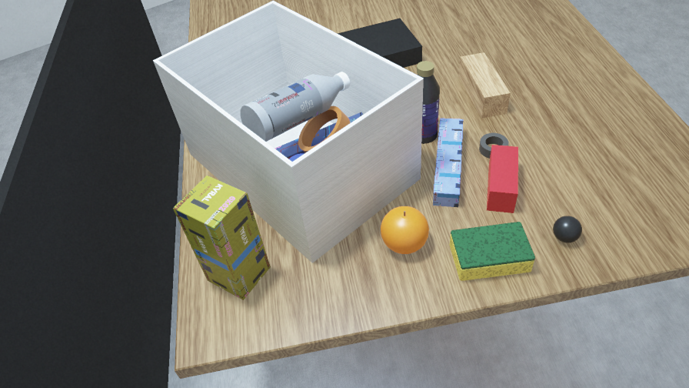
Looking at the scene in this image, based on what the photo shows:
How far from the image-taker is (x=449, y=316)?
0.804 meters

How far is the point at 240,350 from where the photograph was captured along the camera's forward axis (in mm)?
789

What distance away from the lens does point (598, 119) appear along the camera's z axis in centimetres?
105.9

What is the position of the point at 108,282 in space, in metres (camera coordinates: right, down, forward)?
(-0.539, 0.203, 1.243)

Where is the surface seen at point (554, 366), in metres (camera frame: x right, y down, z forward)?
(0.567, 0.465, 1.465)

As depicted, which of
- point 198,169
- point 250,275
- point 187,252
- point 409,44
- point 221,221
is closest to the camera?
point 221,221

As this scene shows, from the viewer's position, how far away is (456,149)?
3.234ft

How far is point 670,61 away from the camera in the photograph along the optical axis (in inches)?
91.46

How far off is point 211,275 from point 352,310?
0.743 ft

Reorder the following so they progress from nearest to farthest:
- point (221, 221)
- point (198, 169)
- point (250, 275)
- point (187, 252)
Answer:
point (221, 221) < point (250, 275) < point (187, 252) < point (198, 169)

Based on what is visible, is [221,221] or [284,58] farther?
[284,58]

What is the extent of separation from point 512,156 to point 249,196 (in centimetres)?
46.1

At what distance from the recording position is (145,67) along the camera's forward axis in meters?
1.910

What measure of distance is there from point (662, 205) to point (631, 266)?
0.150 m

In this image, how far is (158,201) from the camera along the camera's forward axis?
1.765 meters

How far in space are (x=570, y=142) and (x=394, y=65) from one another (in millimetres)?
397

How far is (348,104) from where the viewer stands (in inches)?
40.33

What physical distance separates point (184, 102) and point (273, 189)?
24.2 cm

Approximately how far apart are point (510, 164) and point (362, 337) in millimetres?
388

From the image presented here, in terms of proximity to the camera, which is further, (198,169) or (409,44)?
(409,44)

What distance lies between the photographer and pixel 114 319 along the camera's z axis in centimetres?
123.5

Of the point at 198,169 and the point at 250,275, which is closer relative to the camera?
the point at 250,275

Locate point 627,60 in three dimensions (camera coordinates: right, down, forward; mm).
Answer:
(1225, -577, 2351)
